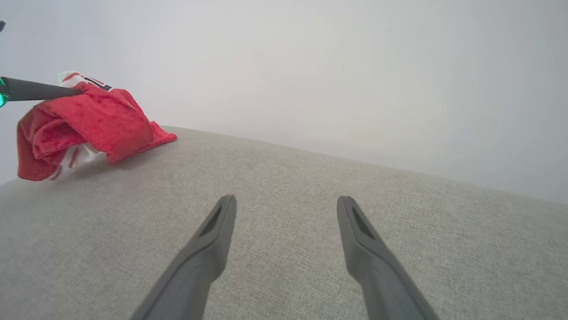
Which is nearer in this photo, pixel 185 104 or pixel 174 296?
pixel 174 296

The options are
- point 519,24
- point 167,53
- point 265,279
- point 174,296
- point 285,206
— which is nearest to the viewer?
point 174,296

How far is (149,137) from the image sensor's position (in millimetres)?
414

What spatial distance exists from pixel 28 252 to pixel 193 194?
17.6 centimetres

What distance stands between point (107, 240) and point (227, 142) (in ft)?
0.76

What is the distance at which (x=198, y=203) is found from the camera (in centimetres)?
29.4

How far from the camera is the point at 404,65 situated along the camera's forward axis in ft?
1.42

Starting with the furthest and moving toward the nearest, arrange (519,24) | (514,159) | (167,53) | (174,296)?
(167,53) → (514,159) → (519,24) → (174,296)

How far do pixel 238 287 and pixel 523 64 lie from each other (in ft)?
1.56

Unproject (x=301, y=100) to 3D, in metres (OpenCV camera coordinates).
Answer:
(0.037, -0.126, 0.549)

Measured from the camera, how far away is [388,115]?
0.48 meters

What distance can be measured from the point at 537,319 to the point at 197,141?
0.46m

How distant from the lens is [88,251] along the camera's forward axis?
0.815 ft

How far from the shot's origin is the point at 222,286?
0.663ft

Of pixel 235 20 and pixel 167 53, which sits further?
pixel 167 53

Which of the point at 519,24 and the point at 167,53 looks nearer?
the point at 519,24

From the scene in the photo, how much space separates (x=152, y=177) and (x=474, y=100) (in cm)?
50.5

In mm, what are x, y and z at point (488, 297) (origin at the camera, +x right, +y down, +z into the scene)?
(144, 97, 177)

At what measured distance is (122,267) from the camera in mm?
228

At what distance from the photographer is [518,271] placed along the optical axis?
0.634ft

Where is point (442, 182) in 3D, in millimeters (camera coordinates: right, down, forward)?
(188, 27, 305)

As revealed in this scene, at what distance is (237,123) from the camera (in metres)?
0.66

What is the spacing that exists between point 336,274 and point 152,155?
354 millimetres
